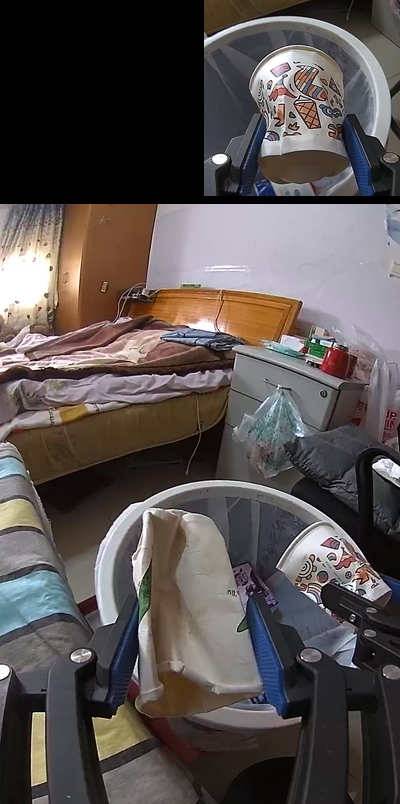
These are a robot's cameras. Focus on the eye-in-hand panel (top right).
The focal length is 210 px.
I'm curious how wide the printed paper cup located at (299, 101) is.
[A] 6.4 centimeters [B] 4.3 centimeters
[B]
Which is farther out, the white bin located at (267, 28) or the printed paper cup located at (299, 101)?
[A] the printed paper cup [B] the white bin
[B]
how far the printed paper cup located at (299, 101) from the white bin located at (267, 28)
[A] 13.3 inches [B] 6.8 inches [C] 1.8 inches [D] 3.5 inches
[B]
